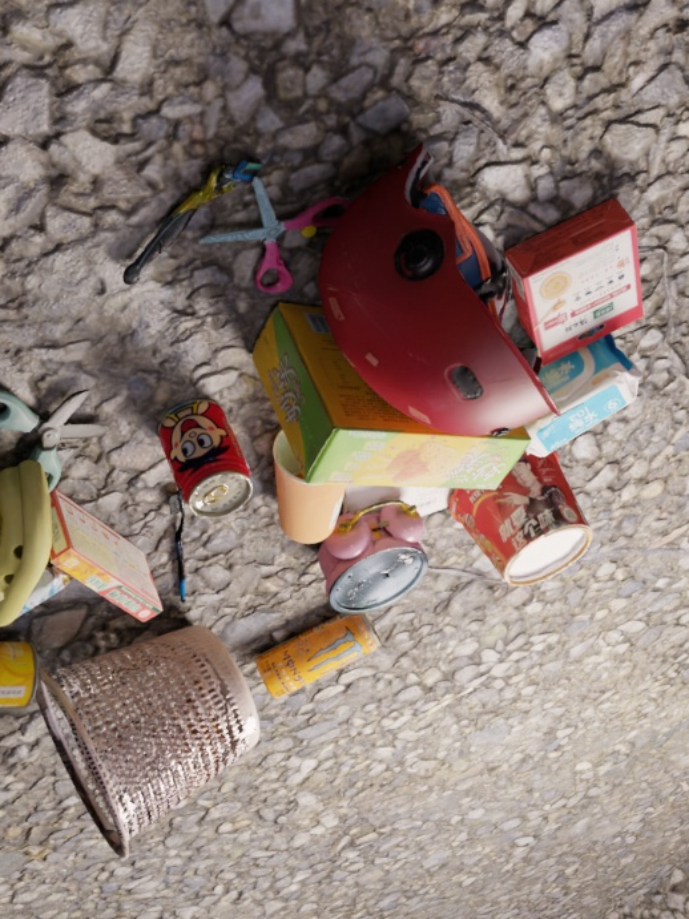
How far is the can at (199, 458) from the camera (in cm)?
110.4
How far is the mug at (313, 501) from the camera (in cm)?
121.0
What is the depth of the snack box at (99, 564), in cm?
117.0
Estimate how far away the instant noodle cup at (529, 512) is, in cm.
134.5
